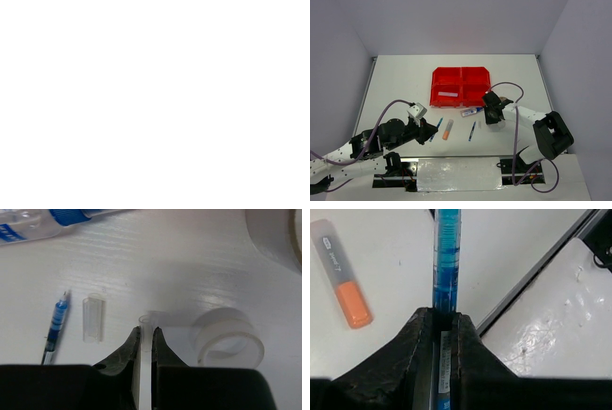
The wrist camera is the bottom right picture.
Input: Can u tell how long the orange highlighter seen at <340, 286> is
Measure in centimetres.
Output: About 12.1 cm
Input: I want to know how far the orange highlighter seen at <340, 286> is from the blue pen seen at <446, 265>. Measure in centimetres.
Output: About 25.5 cm
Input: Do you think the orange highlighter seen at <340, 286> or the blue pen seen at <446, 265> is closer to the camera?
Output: The blue pen
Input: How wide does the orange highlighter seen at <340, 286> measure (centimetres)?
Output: About 2.5 cm
